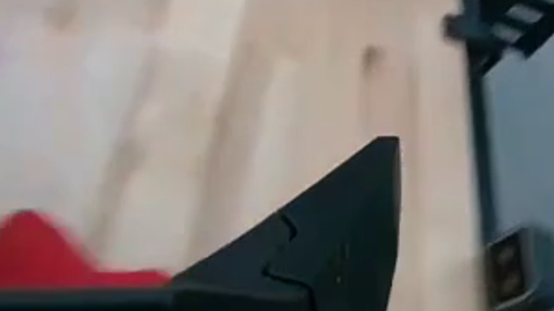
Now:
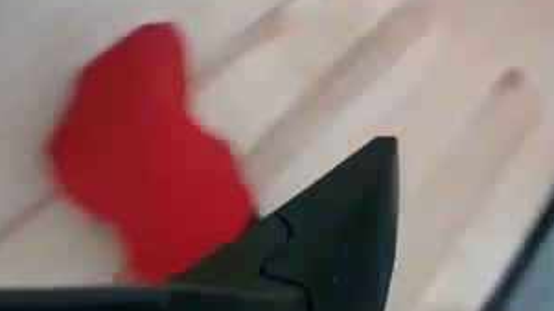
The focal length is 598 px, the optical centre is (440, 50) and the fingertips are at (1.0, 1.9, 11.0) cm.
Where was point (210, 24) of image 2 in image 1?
[74, 190]
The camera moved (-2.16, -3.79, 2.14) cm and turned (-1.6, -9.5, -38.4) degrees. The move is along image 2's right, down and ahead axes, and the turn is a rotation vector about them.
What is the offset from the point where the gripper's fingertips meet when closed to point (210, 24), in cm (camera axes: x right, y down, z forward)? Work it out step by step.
Match in image 1: (74, 190)
Lens distortion: small
Corrected for the turn = (74, 190) rotated by (1.6, 9.5, 38.4) degrees = (192, -42)
Parallax in y = -42 − 24 = -66 px
Pixels from centre = -42 − 50 = -92 px
Depth = (focal length × move down − pixels from centre × move ahead) ÷ parallax = (598 × (-3.79) − (-92) × 2.14) ÷ (-66) = (-2266.42 − (-196.88)) ÷ (-66) = -2069.54 ÷ (-66) = 31.4 cm
Right of the camera = (x − centre x) × depth ÷ focal length = (210 − 440) × 31.4 ÷ 598 = -12.1 cm
Down from the camera = (y − centre y) × depth ÷ focal length = (24 − 50) × 31.4 ÷ 598 = -1.4 cm
From the fingertips = (right, down, depth) − fingertips = (-12.1, -1.4, 31.4) − (1.0, 1.9, 11.0) = (-13.1, -3.3, 20.4) cm
Between the fingers? no
